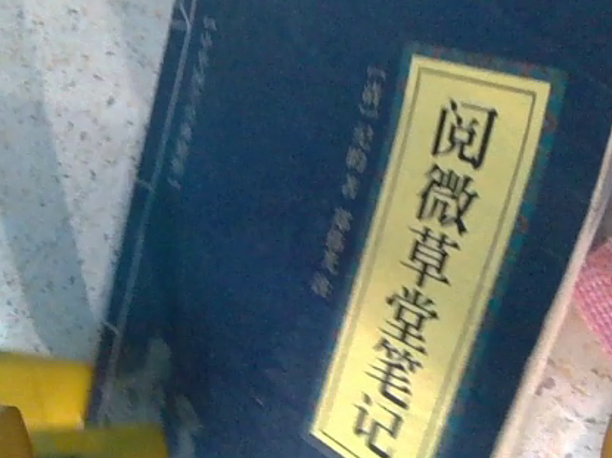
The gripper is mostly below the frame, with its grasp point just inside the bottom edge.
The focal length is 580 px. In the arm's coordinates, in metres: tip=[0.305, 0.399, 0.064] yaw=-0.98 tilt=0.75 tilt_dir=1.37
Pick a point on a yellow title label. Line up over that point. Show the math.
Yellow title label: pixel (444, 261)
Going straight down, the gripper lands at: (407, 389)
Gap right in the picture ≈ 0.010 m
Gap up in the picture ≈ 0.027 m
Picture right, in the arm's axes = (cos(yaw), sin(yaw)) = (cos(-0.98), sin(-0.98)) = (0.557, -0.830)
Picture up, in the arm's axes = (-sin(yaw), cos(yaw)) = (0.830, 0.557)
Move = gap right × picture right + gap up × picture up = 0.010 × (0.557, -0.830) + 0.027 × (0.830, 0.557) = (0.028, 0.007) m
Target = tip + move = (0.305, 0.399) + (0.028, 0.007) = (0.333, 0.406) m
Distance to move = √(0.028² + 0.007²) = 0.029 m
Lined up before moving (within 0.02 m)? 0.029 ≥ 0.02, so no
